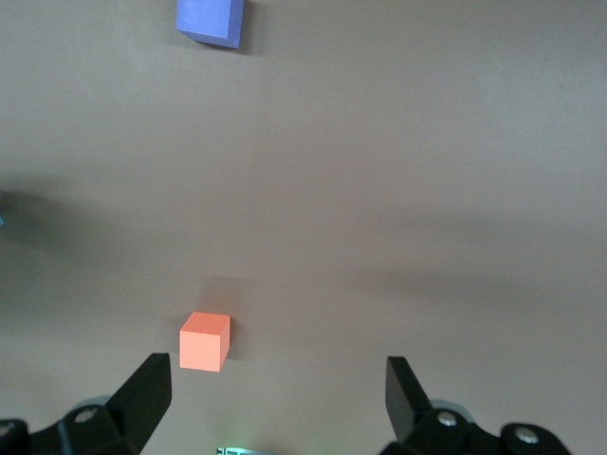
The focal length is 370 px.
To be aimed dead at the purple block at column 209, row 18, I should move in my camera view up.
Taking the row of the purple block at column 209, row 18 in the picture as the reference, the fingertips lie below it.
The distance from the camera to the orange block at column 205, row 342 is 21.0 inches.
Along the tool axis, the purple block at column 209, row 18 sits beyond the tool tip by 11.1 inches.
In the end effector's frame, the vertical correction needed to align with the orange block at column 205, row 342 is 5.8 inches down.
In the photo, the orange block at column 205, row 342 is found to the left of the gripper.
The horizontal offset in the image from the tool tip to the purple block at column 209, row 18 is 3.8 inches left.
